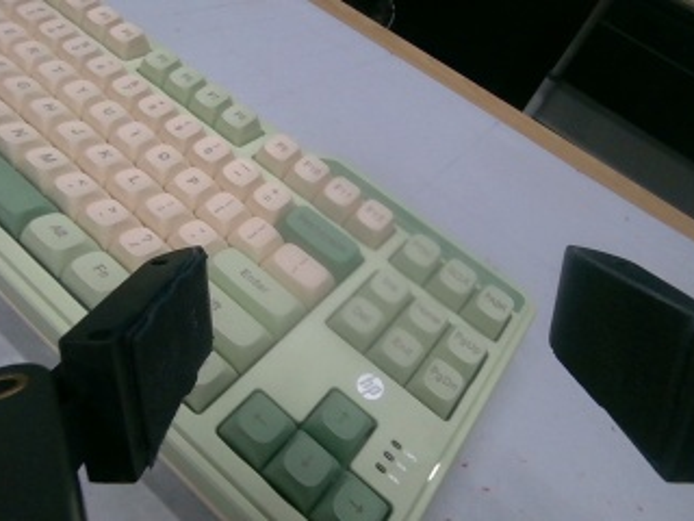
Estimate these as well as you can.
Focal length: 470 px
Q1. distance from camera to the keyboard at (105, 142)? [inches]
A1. ~8.1 in.

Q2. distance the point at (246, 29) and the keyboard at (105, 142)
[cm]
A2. ~22.6 cm.

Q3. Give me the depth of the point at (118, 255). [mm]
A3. ~172 mm.

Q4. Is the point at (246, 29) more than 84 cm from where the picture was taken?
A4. No.

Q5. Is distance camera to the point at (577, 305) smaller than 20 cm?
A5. Yes.

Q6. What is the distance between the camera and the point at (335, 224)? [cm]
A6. ~21.6 cm.

